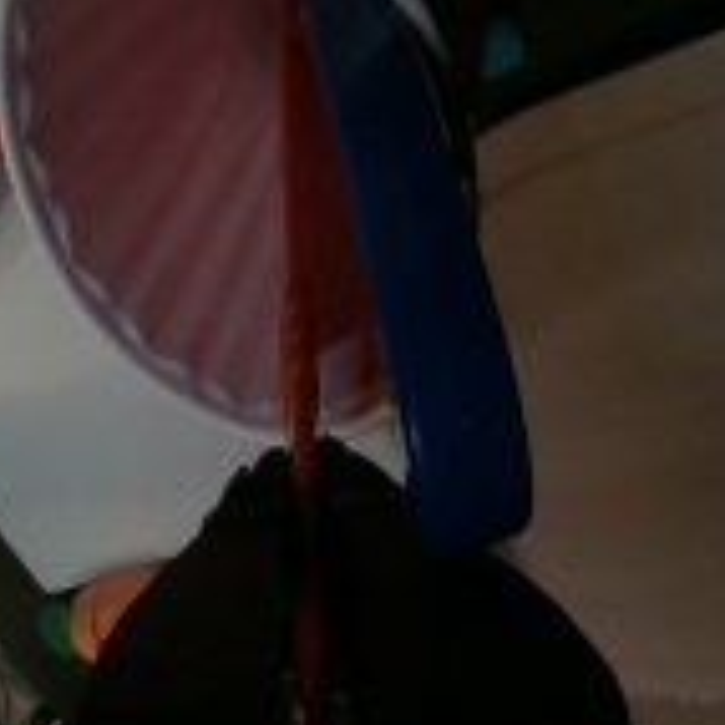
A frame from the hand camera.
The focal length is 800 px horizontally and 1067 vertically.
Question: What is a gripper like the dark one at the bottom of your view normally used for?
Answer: It is normally used for grasping and moving objects.

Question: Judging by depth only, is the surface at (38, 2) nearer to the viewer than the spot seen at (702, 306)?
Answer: Yes

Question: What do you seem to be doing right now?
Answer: I seem to be holding or picking up a thin red object with the dark gripper.

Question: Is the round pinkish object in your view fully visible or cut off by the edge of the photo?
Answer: Cut off at the top

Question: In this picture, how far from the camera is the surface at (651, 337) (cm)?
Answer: 26.1

